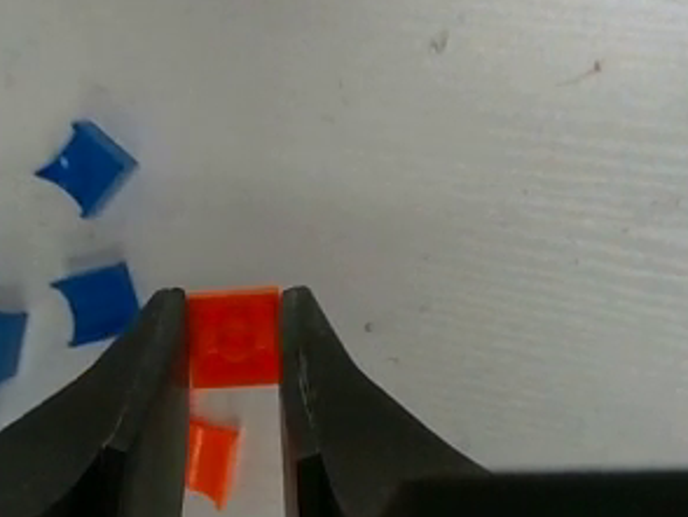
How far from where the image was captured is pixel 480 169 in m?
0.200

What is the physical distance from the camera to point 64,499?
2.65 inches

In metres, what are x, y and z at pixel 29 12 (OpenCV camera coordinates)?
(-0.072, -0.057, 0.204)

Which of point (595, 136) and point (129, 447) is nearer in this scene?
point (129, 447)

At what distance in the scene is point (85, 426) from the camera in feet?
0.291

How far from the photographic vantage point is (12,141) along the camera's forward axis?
210 mm

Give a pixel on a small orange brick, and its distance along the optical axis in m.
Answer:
[235, 338], 0.149 m

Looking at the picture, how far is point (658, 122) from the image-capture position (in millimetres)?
195

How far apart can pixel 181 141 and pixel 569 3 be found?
89 mm

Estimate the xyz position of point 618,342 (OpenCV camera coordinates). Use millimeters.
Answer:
(58, 18, 203)

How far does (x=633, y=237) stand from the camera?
199 millimetres

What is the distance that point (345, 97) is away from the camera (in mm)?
200

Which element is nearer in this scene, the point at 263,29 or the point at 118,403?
the point at 118,403

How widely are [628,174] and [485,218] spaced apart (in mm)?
31

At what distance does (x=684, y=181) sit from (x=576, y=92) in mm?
29

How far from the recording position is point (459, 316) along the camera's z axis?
0.676 feet

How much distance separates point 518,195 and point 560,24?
0.120 feet

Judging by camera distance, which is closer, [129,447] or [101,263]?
[129,447]
